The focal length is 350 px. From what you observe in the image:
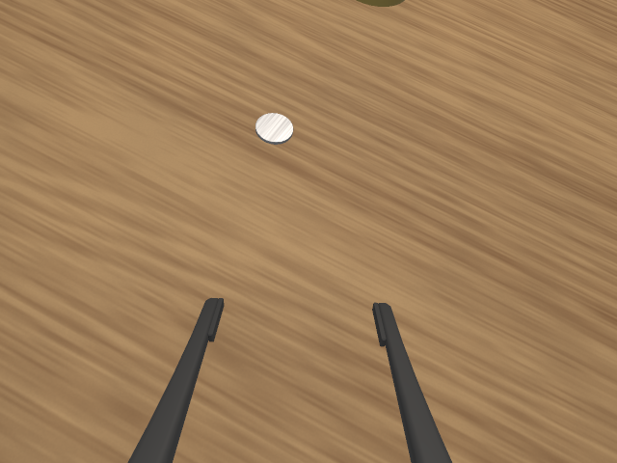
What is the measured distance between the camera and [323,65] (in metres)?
0.221

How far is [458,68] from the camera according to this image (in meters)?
0.240

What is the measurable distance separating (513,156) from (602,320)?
100mm

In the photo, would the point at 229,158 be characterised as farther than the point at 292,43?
No

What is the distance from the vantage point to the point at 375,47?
236mm

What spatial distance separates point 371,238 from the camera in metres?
0.172

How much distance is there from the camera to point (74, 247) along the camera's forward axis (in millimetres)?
148

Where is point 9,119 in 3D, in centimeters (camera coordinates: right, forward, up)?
(-14.6, 17.0, 5.5)

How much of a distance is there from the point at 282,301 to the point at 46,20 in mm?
213

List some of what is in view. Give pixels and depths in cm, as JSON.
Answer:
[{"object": "coin", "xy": [274, 128], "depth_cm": 19.0}]

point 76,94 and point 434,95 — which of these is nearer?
point 76,94

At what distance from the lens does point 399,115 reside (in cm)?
21.2

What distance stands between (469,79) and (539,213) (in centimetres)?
10.4

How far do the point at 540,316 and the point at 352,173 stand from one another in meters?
0.115

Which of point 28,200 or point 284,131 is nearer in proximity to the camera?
point 28,200

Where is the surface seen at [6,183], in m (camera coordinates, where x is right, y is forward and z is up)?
(-0.135, 0.156, 0.021)

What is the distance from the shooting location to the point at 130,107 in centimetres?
18.4

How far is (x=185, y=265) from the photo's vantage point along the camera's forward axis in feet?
0.498
